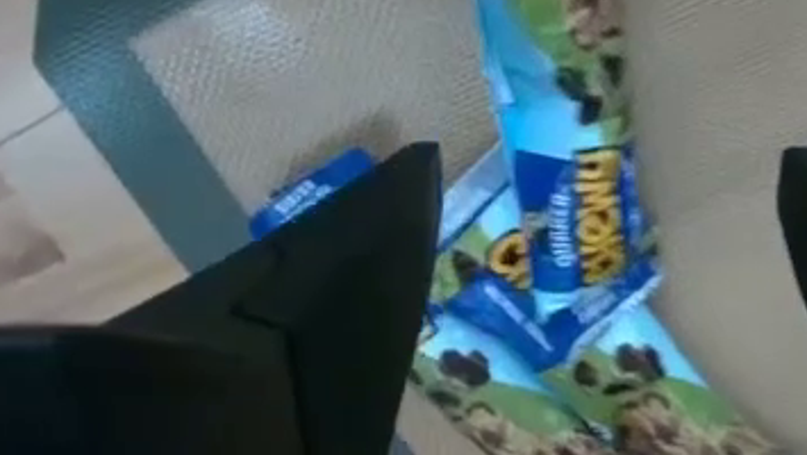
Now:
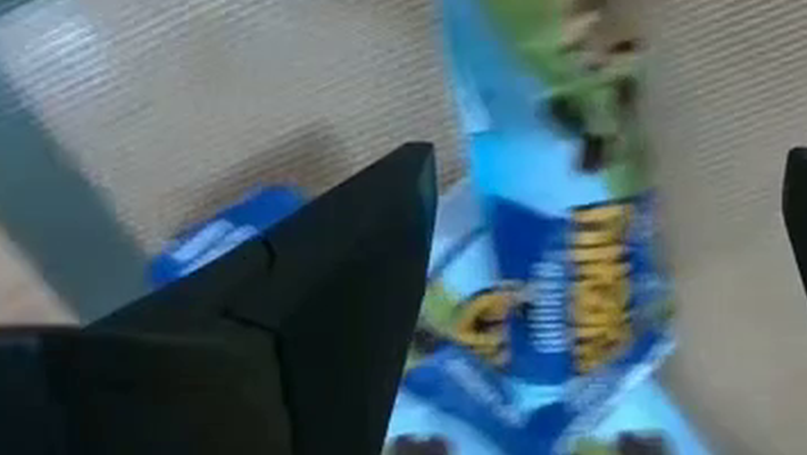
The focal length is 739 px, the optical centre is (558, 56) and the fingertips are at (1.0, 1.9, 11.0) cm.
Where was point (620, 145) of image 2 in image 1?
[608, 104]
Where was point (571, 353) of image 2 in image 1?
[579, 267]
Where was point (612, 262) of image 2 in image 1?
[606, 194]
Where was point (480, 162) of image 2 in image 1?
[507, 127]
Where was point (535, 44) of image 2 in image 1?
[545, 32]
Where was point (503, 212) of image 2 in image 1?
[524, 163]
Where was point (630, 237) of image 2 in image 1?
[619, 176]
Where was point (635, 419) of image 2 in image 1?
[630, 334]
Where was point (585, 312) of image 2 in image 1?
[588, 233]
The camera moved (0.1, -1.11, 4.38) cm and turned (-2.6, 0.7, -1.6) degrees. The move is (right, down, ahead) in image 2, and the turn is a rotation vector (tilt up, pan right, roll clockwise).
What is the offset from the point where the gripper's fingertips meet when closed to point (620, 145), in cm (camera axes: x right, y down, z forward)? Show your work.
In image 1: (608, 104)
Lens distortion: small
Corrected for the turn = (608, 104) rotated by (2.6, -0.7, 1.6) degrees = (598, 72)
Disparity in y = 72 - 145 = -73 px
Pixels from centre = 72 - 56 = 16 px
Depth = (focal length · move down - pixels from centre · move ahead) / disparity = (739 · (-1.11) - 16 · 4.38) / (-73) = (-820.29 - 70.08) / (-73) = -890.37 / (-73) = 12.2 cm
Right of the camera = (x - centre x) · depth / focal length = (620 - 558) · 12.2 / 739 = 1.0 cm
Down from the camera = (y - centre y) · depth / focal length = (145 - 56) · 12.2 / 739 = 1.5 cm
From the fingertips = (right, down, depth) - fingertips = (1.0, 1.5, 12.2) - (1.0, 1.9, 11.0) = (0.0, -0.4, 1.2) cm
Between the fingers? maybe
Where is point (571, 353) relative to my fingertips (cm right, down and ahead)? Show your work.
In image 1: (579, 267)
Lens distortion: small
Corrected for the turn = (579, 267) rotated by (2.6, -0.7, 1.6) degrees = (564, 232)
Disparity in y = 232 - 353 = -121 px
Pixels from centre = 232 - 56 = 176 px
Depth = (focal length · move down - pixels from centre · move ahead) / disparity = (739 · (-1.11) - 176 · 4.38) / (-121) = (-820.29 - 770.88) / (-121) = -1591.17 / (-121) = 13.2 cm
Right of the camera = (x - centre x) · depth / focal length = (571 - 558) · 13.2 / 739 = 0.2 cm
Down from the camera = (y - centre y) · depth / focal length = (353 - 56) · 13.2 / 739 = 5.3 cm
From the fingertips = (right, down, depth) - fingertips = (0.2, 5.3, 13.2) - (1.0, 1.9, 11.0) = (-0.8, 3.4, 2.2) cm
Between the fingers? no
